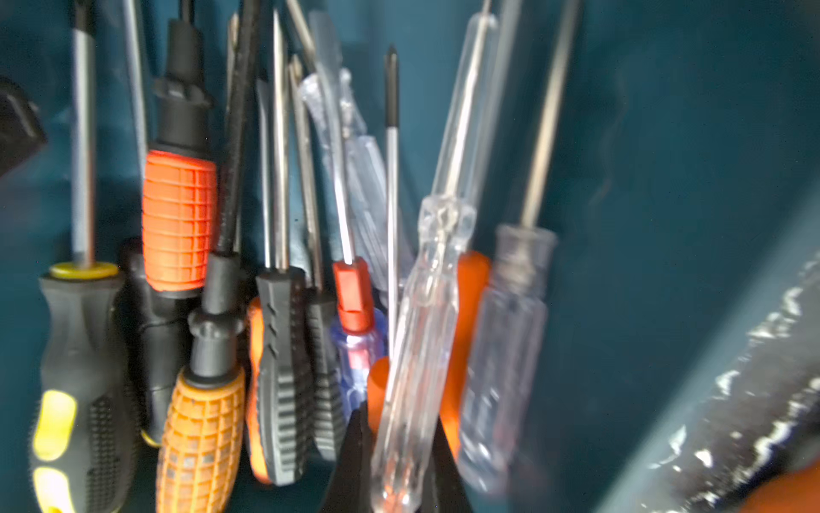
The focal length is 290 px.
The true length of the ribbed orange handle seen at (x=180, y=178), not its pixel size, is 4.0cm.
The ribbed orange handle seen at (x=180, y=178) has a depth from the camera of 8.3cm.
